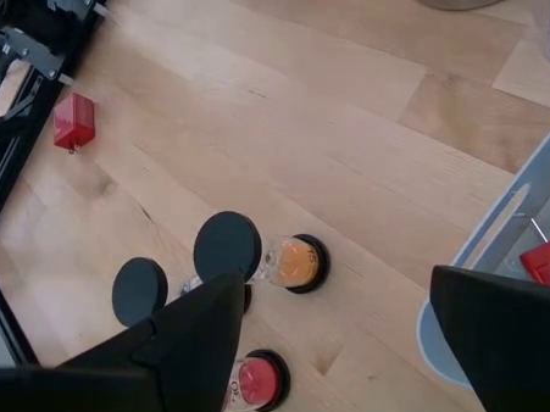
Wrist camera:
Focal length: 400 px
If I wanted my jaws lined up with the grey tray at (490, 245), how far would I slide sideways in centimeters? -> right: 8.6
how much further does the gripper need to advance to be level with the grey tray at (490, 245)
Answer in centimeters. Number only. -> 9.3
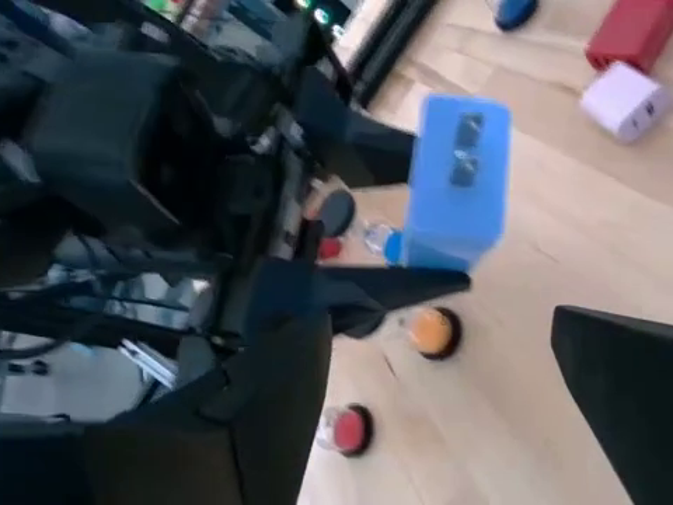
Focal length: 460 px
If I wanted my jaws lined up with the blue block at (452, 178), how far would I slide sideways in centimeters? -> right: 0.3
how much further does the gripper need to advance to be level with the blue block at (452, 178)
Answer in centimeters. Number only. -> 3.6
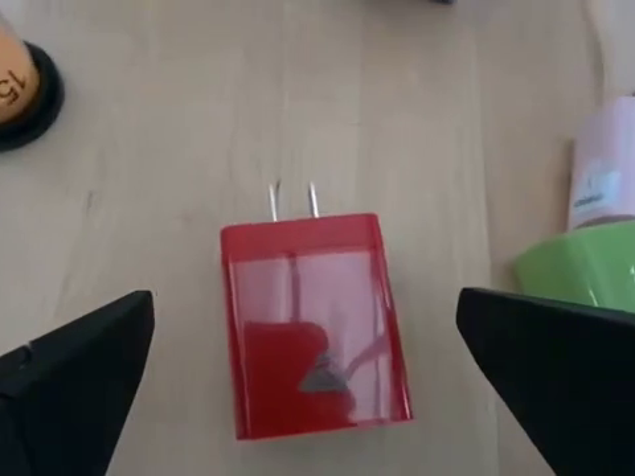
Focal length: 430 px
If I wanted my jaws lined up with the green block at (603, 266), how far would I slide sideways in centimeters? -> right: 7.9
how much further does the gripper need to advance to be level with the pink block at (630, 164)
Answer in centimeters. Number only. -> 3.5
